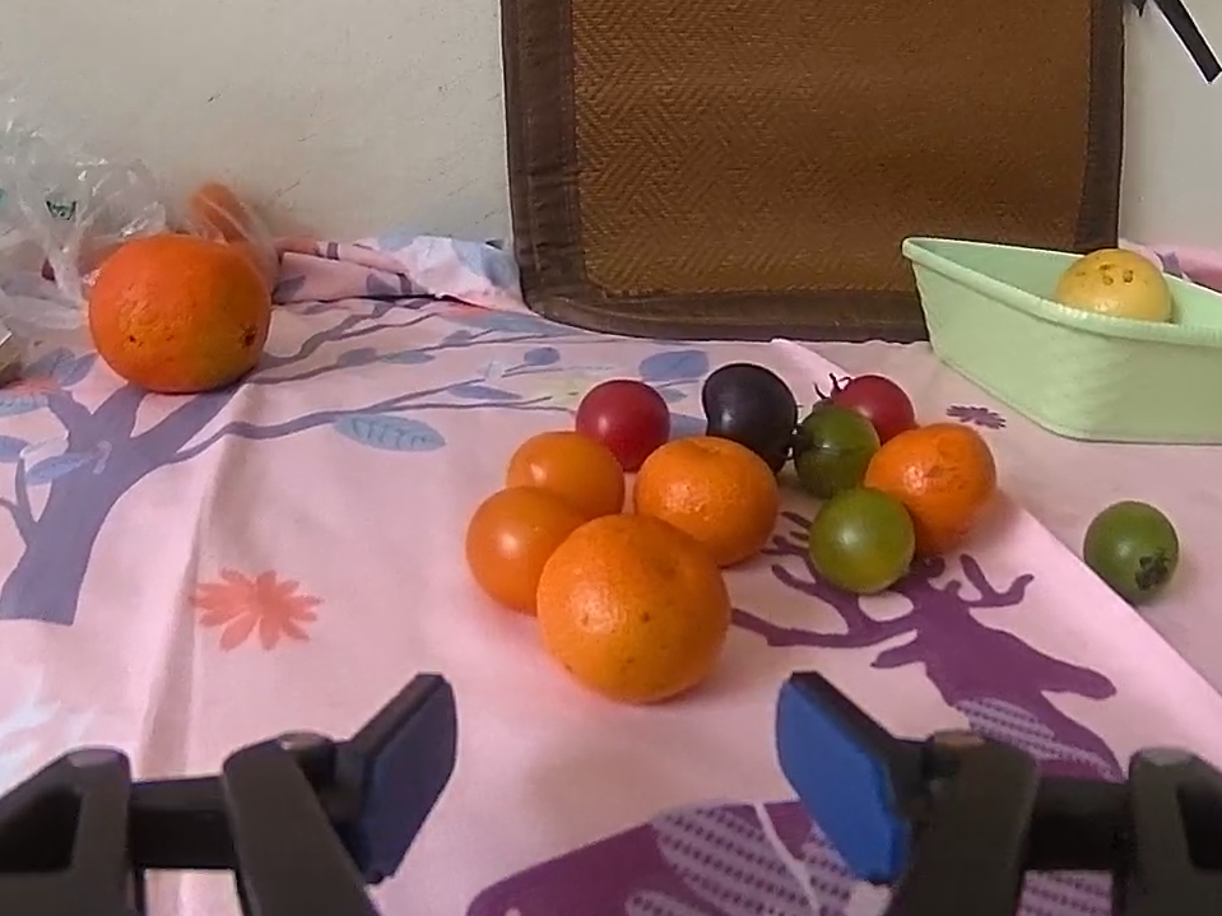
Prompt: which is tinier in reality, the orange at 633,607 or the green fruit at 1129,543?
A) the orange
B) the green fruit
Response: B)

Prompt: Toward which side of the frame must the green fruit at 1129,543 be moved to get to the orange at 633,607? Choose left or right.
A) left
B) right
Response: A)

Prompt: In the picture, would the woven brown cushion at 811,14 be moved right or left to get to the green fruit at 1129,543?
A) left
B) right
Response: B)

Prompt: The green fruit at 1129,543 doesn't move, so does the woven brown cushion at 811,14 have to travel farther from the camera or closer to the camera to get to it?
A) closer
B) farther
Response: A)

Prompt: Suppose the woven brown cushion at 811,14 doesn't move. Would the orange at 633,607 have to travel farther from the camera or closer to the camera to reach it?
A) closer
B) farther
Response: B)

